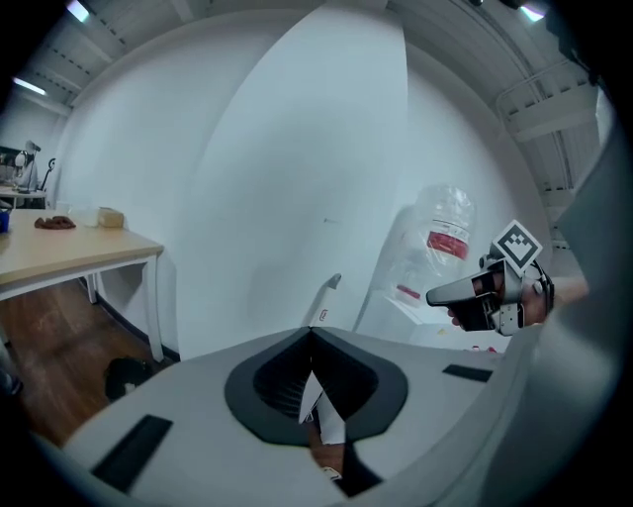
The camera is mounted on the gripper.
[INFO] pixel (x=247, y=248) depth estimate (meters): 0.349
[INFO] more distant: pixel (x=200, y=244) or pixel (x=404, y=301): pixel (x=404, y=301)
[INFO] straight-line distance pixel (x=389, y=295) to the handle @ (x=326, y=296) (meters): 0.308
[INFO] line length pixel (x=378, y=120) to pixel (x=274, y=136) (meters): 0.302
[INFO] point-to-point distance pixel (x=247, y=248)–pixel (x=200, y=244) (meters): 0.136
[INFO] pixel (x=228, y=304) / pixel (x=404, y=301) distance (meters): 0.578
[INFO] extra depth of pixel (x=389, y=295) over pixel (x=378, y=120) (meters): 0.208
